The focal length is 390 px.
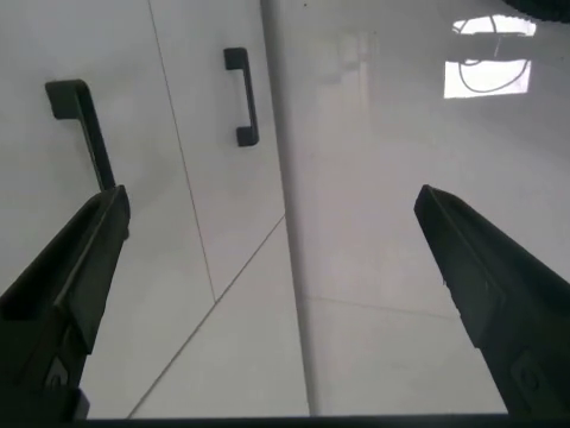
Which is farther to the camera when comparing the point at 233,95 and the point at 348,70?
the point at 348,70

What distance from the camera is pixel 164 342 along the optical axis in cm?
31.8

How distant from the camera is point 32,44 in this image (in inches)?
7.98

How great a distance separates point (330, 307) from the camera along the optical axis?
765 mm

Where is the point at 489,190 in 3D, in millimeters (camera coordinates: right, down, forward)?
(285, -32, 578)

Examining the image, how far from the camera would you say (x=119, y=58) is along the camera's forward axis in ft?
0.853

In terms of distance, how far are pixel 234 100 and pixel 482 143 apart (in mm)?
354

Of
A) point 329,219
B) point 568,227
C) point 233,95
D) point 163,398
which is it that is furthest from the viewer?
point 329,219

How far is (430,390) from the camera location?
76.6 cm

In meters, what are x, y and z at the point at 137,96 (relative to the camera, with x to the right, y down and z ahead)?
(-0.108, -0.086, 0.277)

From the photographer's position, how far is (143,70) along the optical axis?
11.06 inches

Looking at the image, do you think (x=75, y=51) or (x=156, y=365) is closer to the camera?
(x=75, y=51)

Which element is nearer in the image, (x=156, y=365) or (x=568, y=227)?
(x=156, y=365)

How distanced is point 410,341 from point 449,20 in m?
0.525

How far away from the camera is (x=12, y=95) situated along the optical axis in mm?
194

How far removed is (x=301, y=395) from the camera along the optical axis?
2.139 ft

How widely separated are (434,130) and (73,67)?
0.480m

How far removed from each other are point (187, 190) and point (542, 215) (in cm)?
49.5

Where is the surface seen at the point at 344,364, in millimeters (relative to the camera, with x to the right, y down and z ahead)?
(121, 311, 818)

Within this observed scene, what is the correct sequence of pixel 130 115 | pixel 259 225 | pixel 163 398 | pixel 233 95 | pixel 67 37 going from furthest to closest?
pixel 259 225
pixel 233 95
pixel 163 398
pixel 130 115
pixel 67 37

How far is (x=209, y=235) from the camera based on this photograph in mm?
371

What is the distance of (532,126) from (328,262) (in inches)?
14.34

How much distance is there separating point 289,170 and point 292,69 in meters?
0.162
